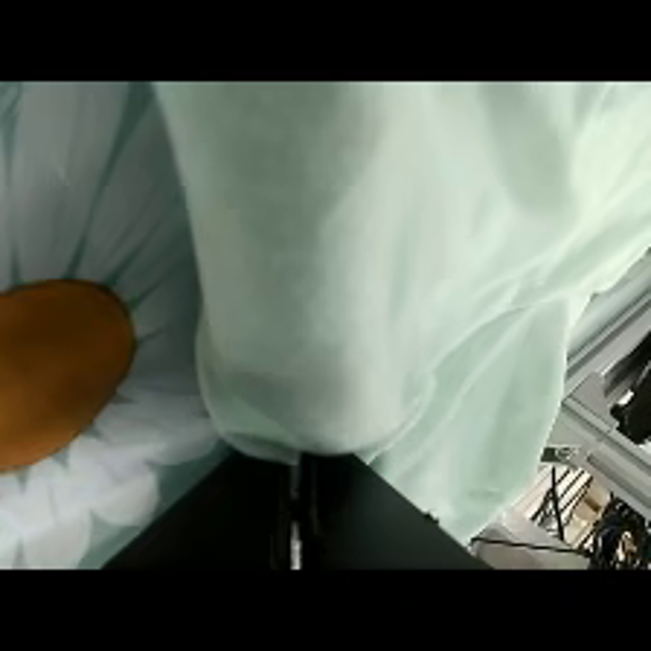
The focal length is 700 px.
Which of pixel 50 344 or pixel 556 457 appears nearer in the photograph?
pixel 50 344

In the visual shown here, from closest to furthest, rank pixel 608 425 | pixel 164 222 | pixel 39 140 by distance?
pixel 39 140 → pixel 164 222 → pixel 608 425

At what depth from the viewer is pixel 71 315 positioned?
0.343ft

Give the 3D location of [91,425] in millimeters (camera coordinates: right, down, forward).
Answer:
(-38, 16, 124)

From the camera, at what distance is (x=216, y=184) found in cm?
11.1

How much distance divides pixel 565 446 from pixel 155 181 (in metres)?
0.34

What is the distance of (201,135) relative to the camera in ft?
0.34

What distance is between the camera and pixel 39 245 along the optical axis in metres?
0.10

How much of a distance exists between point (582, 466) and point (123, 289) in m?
0.34

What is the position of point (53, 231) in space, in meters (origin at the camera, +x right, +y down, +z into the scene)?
(-0.034, -0.014, 0.095)

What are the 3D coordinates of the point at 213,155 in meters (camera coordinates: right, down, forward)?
(-0.014, -0.028, 0.107)

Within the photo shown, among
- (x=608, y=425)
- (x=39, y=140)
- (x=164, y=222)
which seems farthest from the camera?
(x=608, y=425)

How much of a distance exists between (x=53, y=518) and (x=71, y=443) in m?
0.02

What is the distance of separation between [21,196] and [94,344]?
3.0 cm

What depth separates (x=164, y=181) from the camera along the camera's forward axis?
102 millimetres

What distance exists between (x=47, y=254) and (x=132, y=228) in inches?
0.52

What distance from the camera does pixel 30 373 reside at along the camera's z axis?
10.6 cm

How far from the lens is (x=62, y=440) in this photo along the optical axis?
12.0cm

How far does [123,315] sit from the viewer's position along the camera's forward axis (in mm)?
112

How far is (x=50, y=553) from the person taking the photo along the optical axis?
135 millimetres

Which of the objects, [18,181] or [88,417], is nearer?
[18,181]

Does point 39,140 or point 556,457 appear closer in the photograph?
point 39,140
